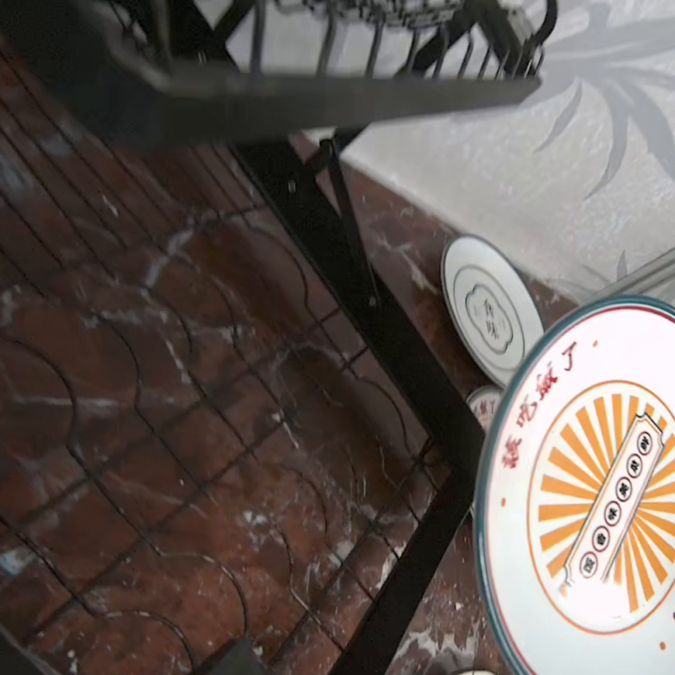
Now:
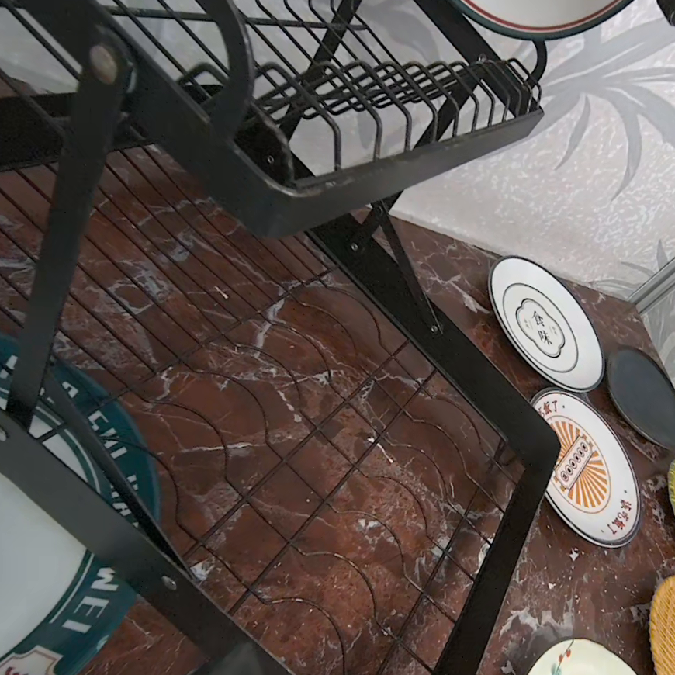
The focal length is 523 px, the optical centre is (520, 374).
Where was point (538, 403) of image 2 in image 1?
[474, 401]
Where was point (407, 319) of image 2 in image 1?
[342, 283]
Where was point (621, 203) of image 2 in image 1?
[593, 204]
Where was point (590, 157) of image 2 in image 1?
[571, 149]
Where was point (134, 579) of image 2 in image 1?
out of view
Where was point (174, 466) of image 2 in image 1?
out of view
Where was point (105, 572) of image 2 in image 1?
out of view
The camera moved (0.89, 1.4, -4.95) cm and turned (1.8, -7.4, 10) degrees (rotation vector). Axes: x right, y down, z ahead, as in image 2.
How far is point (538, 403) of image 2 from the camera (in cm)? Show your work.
Match in image 1: (474, 401)
Lens distortion: small
Corrected for the turn = (474, 401) rotated by (-1.8, 7.4, -10) degrees = (548, 419)
Disparity in y = 419 - 403 = 16 px
Pixels from centre = 419 - 374 = 45 px
Depth = (focal length · move down - pixels from centre · move ahead) / disparity = (523 · 1.4 - 45 · (-4.95)) / 16 = (732.2 - (-222.75)) / 16 = 954.95 / 16 = 59.7 cm
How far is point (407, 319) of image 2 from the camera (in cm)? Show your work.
Match in image 1: (342, 283)
Lens distortion: small
Corrected for the turn = (342, 283) rotated by (-1.8, 7.4, -10) degrees = (404, 328)
Disparity in y = 328 - 319 = 9 px, too small to triangulate
Depth ≈ 47.9 cm
